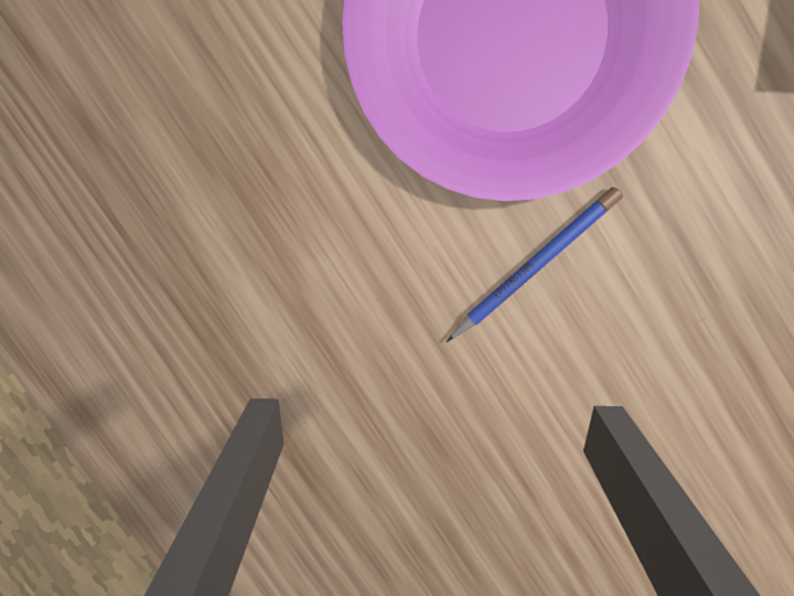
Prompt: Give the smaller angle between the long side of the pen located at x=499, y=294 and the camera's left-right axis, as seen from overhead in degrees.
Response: 43 degrees

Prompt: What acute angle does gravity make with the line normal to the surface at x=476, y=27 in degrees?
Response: 0 degrees

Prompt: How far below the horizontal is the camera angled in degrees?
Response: 82 degrees

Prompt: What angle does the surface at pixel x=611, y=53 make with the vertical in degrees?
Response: 66 degrees

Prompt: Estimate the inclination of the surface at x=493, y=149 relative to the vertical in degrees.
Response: 67 degrees

